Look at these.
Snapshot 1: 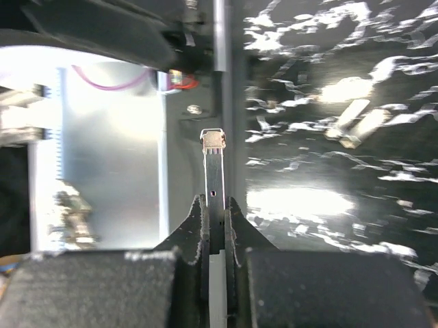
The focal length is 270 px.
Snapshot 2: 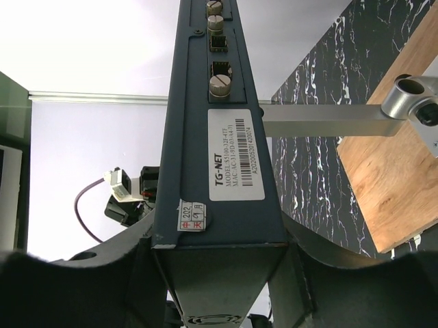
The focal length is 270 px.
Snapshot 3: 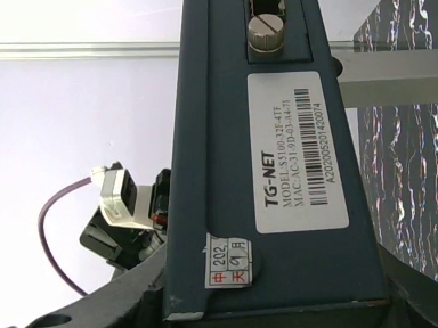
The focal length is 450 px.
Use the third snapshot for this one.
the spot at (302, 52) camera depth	12.6 cm.
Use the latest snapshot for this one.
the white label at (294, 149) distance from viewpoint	10.6 cm.
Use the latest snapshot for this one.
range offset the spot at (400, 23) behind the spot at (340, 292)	66.7 cm.
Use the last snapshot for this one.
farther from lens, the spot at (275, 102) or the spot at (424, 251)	The spot at (424, 251).
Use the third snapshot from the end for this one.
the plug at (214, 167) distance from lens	12.1 cm.
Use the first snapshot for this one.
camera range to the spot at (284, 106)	37.4 cm.
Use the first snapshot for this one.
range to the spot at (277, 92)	37.9 cm.
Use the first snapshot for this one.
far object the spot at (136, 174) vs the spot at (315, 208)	The spot at (136, 174).
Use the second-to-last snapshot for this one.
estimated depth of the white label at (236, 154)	10.8 cm.
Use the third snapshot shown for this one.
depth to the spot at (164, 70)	110.7 cm.
